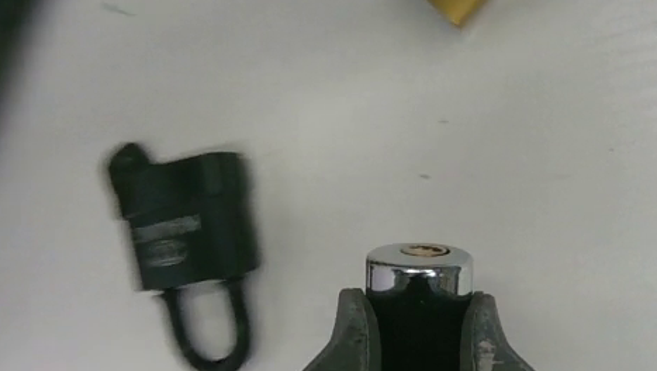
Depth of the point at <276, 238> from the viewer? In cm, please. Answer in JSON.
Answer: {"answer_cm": 25.4}
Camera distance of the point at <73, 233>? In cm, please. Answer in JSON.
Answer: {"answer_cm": 32.0}
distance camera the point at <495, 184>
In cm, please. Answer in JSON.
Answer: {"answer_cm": 20.4}
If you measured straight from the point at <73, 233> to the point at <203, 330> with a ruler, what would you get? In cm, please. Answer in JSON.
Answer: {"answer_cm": 9.3}
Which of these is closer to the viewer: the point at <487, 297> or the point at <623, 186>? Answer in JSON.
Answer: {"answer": "point at <487, 297>"}
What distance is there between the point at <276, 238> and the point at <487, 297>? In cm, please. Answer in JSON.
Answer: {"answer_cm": 12.9}
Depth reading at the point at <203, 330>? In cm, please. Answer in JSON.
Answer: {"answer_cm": 27.1}
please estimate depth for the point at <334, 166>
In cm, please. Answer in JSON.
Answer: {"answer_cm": 24.0}
